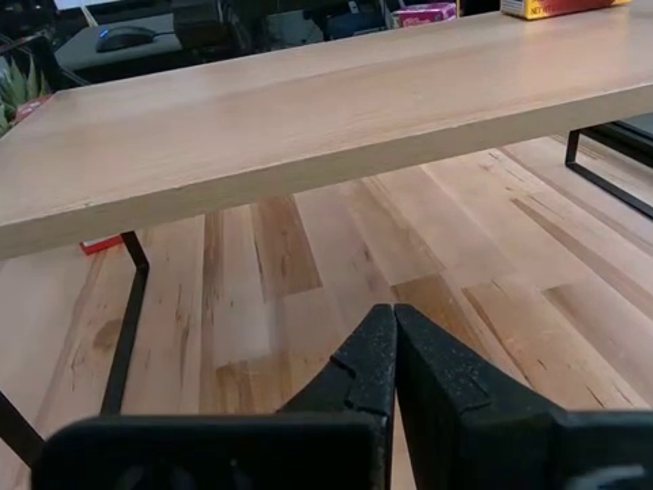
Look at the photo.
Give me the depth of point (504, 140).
158 mm
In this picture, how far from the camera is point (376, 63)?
240 mm
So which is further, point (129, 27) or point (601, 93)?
point (129, 27)
